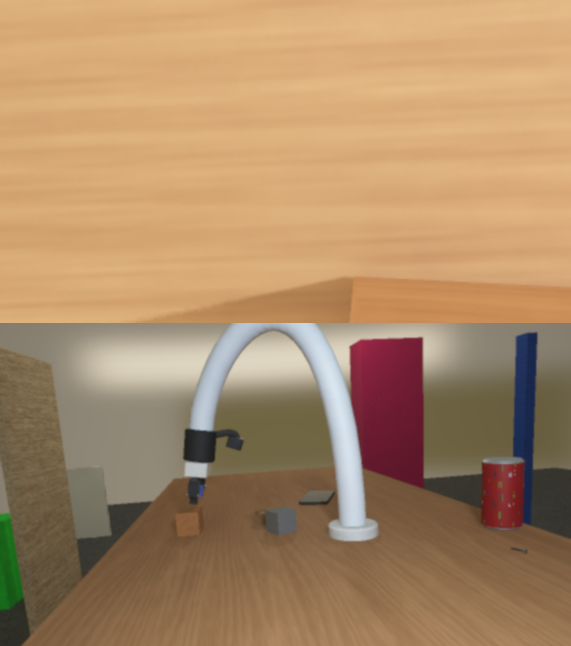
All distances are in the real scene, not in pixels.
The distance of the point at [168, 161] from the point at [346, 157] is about 0.030 meters.
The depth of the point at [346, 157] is 0.166 meters.
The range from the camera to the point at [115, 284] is 0.173 meters.
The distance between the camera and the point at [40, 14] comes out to 0.158 meters.
